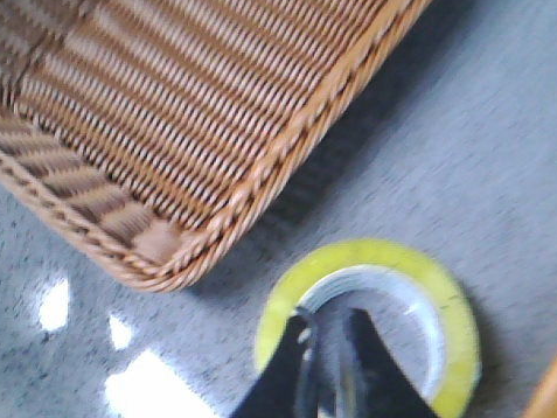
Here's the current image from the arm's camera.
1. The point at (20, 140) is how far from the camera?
14.0 in.
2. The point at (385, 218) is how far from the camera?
14.0 in.
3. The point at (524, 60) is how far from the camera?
14.8 in.
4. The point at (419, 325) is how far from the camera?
13.1 in.
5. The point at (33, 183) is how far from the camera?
12.5 in.
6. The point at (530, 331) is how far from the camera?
12.6 in.
